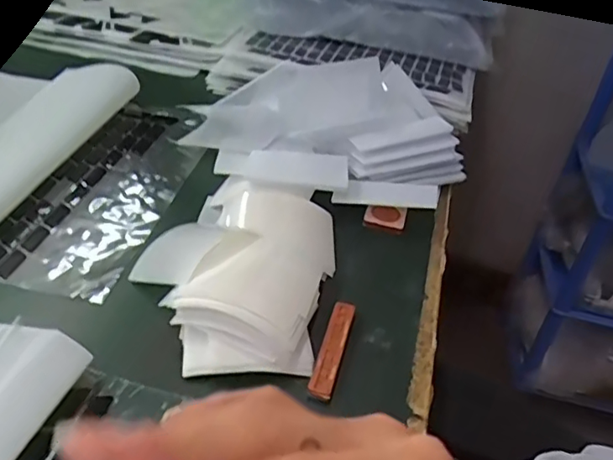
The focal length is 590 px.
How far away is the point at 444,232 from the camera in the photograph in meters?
0.427

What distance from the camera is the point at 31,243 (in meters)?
0.381

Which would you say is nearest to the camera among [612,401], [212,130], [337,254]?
[337,254]

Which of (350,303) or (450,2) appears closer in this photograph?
(350,303)

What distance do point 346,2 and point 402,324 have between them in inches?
16.12

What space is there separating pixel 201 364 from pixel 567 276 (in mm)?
887

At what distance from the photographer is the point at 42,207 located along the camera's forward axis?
1.344 ft

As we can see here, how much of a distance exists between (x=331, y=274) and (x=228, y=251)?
69 mm

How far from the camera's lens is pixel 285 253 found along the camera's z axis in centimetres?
37.3

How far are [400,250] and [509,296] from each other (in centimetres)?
107.2

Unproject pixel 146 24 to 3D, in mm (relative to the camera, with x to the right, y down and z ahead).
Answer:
(-175, -225, 642)

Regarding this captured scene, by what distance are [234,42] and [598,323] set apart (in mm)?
814

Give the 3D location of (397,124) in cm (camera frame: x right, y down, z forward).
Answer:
(7.6, -8.7, 48.6)

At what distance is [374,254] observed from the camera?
0.399 metres

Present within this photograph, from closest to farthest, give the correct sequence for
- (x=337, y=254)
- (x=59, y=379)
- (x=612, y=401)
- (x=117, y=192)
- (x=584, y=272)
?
(x=59, y=379) < (x=337, y=254) < (x=117, y=192) < (x=584, y=272) < (x=612, y=401)

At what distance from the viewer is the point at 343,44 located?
0.634 metres

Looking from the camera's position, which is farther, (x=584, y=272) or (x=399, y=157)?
(x=584, y=272)

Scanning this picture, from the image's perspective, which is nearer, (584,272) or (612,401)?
(584,272)

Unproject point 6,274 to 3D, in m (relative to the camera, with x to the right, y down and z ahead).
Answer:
(-0.184, 0.027, 0.358)

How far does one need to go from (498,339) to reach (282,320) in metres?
1.270

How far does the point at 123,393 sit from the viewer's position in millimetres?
298

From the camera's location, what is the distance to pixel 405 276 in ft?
1.262

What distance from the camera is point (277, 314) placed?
12.45 inches
